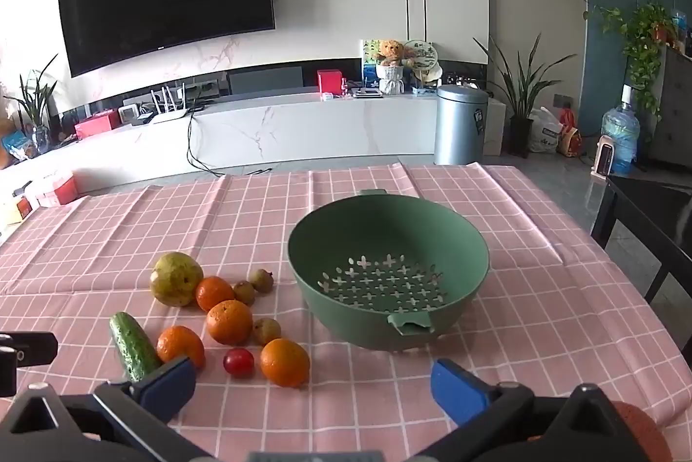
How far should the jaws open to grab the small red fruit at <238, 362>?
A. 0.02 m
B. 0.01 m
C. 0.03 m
C
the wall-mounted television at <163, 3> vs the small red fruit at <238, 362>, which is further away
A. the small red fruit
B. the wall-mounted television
B
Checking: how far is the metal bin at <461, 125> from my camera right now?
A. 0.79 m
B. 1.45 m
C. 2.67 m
B
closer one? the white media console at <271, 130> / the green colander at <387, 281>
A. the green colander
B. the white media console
A
